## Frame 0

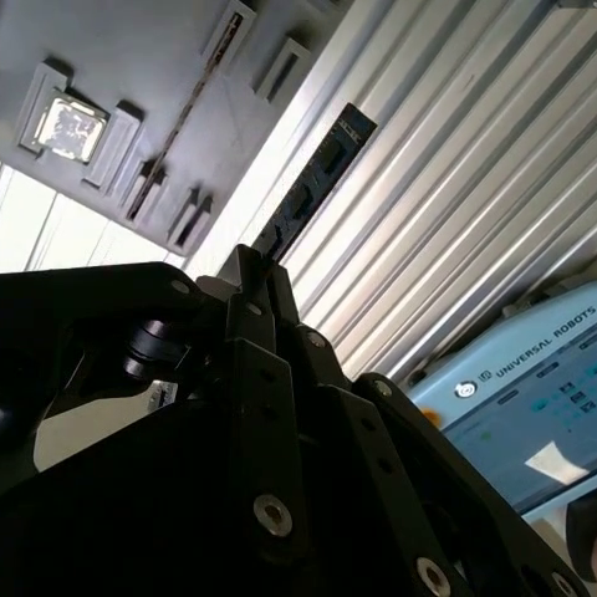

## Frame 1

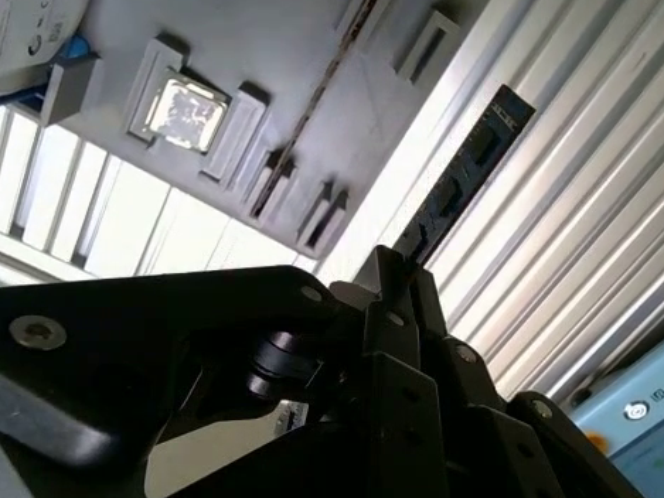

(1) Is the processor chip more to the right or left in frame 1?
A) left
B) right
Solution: A) left
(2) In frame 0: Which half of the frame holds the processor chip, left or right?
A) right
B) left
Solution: B) left
